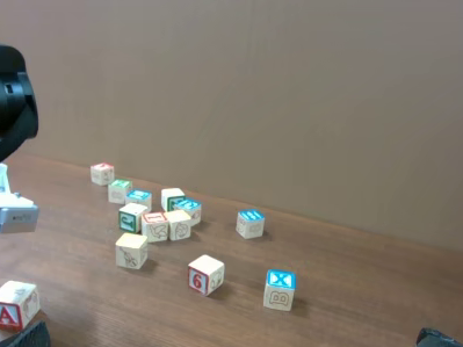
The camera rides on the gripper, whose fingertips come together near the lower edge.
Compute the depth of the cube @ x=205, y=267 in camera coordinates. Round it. Depth: 41 cm.
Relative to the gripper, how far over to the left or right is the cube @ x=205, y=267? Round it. 3 cm to the left, more or less.
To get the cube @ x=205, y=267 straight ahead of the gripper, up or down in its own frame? It's down in the gripper's frame.
